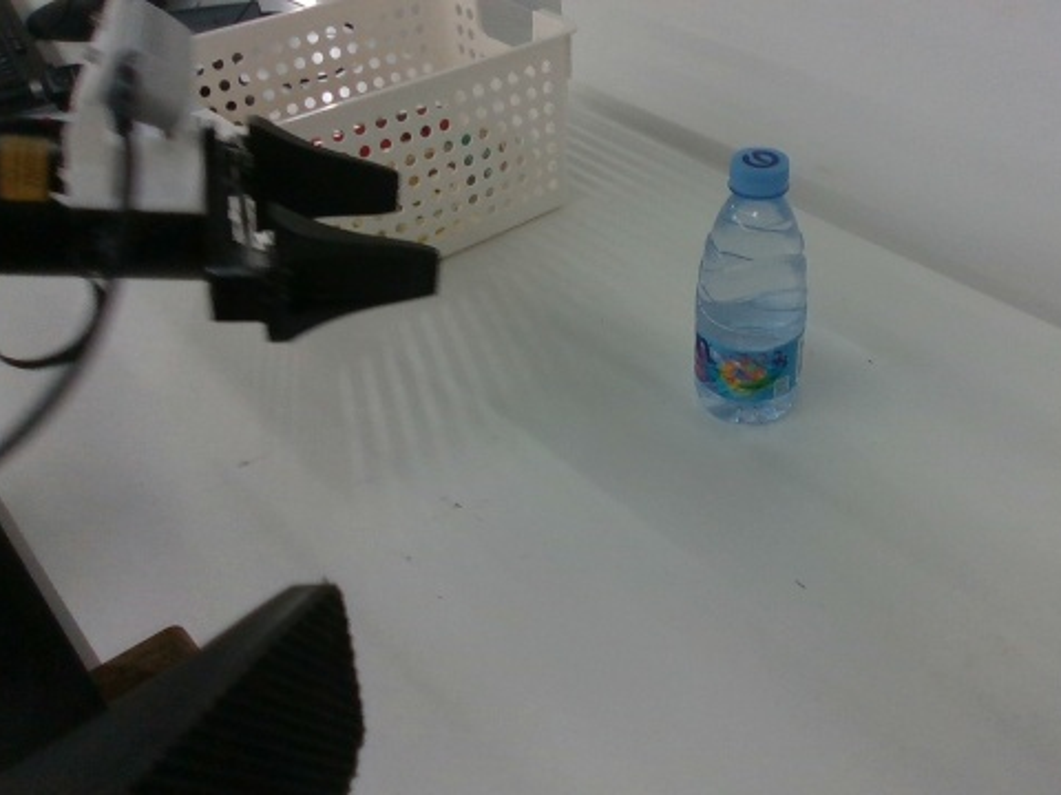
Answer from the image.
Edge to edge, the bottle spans 6.3 centimetres.
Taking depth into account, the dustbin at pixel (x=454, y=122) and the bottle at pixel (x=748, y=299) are 28.1 centimetres apart.
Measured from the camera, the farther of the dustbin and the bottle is the dustbin.
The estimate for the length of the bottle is 16.4 centimetres.
